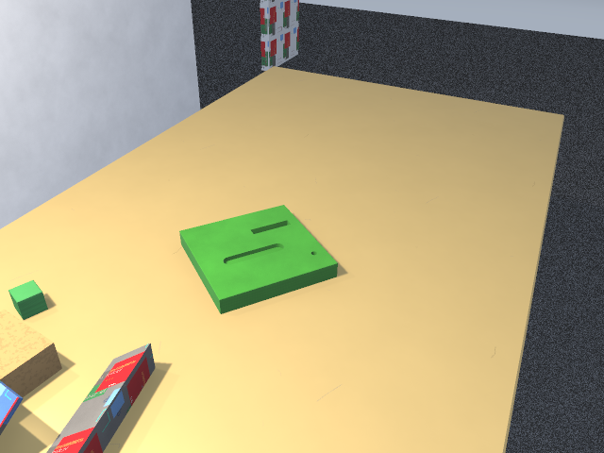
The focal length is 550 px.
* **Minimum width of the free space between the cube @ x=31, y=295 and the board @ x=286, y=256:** 14.8 cm
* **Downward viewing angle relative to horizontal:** 34°
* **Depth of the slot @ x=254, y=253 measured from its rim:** 0.5 cm
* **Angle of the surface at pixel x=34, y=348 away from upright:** 89°
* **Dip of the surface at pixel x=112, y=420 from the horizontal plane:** 90°
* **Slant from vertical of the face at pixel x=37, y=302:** 0°
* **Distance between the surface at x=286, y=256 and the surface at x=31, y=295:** 25.0 cm
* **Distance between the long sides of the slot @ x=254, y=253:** 1.4 cm
